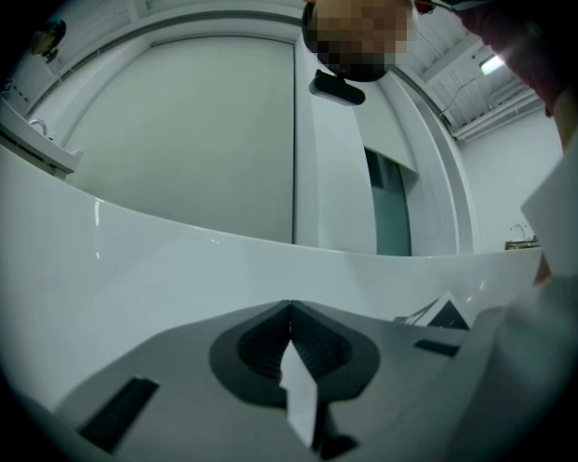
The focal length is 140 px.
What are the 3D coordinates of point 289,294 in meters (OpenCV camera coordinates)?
(0.002, 0.125, 0.262)

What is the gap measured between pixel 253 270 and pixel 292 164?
0.455m

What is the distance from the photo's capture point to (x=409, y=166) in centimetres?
84.2

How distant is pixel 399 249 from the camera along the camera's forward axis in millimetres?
1051

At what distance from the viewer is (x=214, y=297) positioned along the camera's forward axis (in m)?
0.226

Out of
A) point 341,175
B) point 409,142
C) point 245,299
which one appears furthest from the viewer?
point 409,142

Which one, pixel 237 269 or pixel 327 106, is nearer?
pixel 237 269

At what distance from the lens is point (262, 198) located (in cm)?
48.4

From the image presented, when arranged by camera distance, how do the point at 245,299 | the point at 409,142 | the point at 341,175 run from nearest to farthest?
the point at 245,299, the point at 341,175, the point at 409,142

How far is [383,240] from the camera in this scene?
1075mm

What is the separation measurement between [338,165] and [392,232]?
3.489 ft

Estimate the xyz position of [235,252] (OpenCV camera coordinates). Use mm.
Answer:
(-100, 40, 251)

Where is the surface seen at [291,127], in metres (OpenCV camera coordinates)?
(0.011, -0.472, 0.559)

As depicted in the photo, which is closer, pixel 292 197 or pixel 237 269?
pixel 237 269

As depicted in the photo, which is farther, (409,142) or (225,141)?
(409,142)

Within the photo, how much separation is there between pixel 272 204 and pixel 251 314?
44.1cm

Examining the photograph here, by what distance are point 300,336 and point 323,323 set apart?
34 millimetres

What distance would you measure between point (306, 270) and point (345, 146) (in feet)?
1.422

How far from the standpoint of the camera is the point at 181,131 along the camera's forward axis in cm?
40.3

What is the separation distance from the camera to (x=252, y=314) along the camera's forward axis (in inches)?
3.04

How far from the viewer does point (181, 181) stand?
15.49 inches

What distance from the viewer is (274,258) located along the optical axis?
26.7 cm

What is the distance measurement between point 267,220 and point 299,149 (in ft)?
1.038
